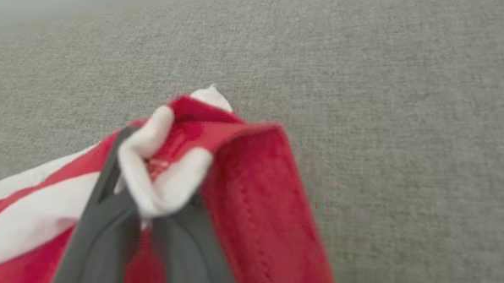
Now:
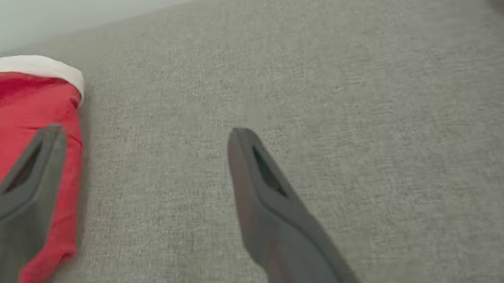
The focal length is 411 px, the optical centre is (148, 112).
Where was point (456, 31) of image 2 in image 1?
out of view
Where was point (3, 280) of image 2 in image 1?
on the gripper
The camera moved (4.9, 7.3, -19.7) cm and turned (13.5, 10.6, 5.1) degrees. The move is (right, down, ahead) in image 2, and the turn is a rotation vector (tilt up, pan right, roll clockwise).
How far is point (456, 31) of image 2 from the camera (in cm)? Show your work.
Match in image 1: out of view, so can't triangulate
Depth ~ 22.3 cm
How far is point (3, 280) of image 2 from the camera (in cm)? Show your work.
Match in image 1: it moves with the camera, so can't triangulate
Depth ~ 7.3 cm
